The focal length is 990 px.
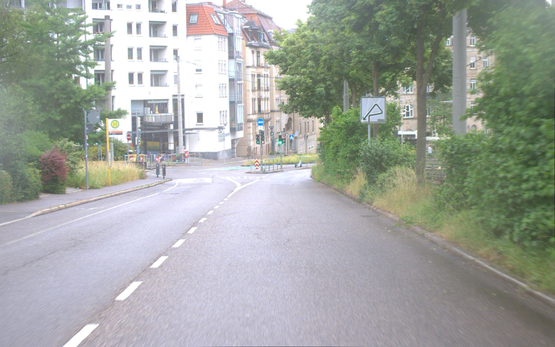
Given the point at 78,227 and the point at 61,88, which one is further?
the point at 61,88

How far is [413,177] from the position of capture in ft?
80.9

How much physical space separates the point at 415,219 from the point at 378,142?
1228 cm

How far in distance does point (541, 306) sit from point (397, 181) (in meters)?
17.3

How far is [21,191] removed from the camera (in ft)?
104

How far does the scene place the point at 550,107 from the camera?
36.5ft

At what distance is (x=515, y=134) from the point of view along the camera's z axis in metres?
11.8

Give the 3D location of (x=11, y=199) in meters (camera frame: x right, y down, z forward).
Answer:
(-8.16, 0.92, 30.57)

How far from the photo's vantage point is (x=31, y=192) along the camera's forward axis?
107 ft

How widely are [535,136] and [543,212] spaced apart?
93 centimetres

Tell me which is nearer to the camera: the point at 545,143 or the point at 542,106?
the point at 542,106

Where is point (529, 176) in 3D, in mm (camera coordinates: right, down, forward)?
(2954, 74, 11541)

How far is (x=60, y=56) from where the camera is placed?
59.3m

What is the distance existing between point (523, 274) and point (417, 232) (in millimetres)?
7275

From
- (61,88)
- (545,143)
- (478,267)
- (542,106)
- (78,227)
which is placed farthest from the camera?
(61,88)

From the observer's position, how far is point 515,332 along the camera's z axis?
27.9 feet

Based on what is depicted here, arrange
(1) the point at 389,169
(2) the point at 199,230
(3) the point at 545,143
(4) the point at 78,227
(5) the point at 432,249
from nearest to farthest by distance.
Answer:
(3) the point at 545,143 < (5) the point at 432,249 < (2) the point at 199,230 < (4) the point at 78,227 < (1) the point at 389,169

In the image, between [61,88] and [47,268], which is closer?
[47,268]

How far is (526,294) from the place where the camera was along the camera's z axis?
10.6 m

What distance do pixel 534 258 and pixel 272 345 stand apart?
3799 millimetres

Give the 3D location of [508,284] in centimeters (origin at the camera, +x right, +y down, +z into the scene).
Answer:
(270, 132, 1148)

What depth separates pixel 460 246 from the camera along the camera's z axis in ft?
48.7

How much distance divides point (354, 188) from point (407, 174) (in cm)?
939
